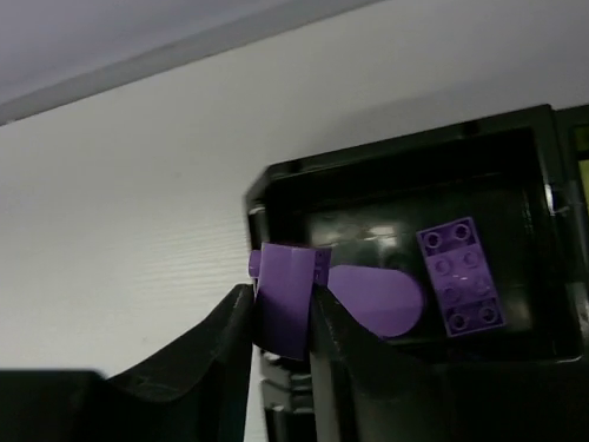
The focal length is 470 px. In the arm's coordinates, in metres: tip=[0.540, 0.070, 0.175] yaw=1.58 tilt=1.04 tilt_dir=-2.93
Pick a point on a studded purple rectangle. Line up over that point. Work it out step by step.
Studded purple rectangle: pixel (460, 277)
Spot straight below the gripper: (279, 295)
Gap right in the image ≈ 0.056 m
Gap up in the image ≈ 0.010 m
Image right, in the arm's axes = (cos(yaw), sin(yaw)) = (cos(1.58), sin(1.58)) = (-0.009, 1.000)
Image up, in the arm's axes = (-sin(yaw), cos(yaw)) = (-1.000, -0.009)
Move = gap right · image right + gap up · image up = 0.056 · (-0.009, 1.000) + 0.010 · (-1.000, -0.009) = (-0.011, 0.056) m
Goal = tip + move = (0.540, 0.070) + (-0.011, 0.056) = (0.529, 0.126) m
Distance to move = √((-0.011)² + 0.056²) = 0.057 m
Lined up already (within 0.02 m)? 0.057 ≥ 0.02, so no
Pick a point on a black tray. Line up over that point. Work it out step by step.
Black tray: pixel (402, 153)
Spot straight below the gripper: (279, 295)
Gap right in the image ≈ 0.033 m
Gap up in the image ≈ 0.070 m
Image right, in the arm's axes = (cos(yaw), sin(yaw)) = (cos(1.58), sin(1.58)) = (-0.009, 1.000)
Image up, in the arm's axes = (-sin(yaw), cos(yaw)) = (-1.000, -0.009)
Move = gap right · image right + gap up · image up = 0.033 · (-0.009, 1.000) + 0.070 · (-1.000, -0.009) = (-0.070, 0.032) m
Goal = tip + move = (0.540, 0.070) + (-0.070, 0.032) = (0.470, 0.102) m
Distance to move = √((-0.070)² + 0.032²) = 0.077 m
Lined up already (within 0.02 m)? 0.077 ≥ 0.02, so no
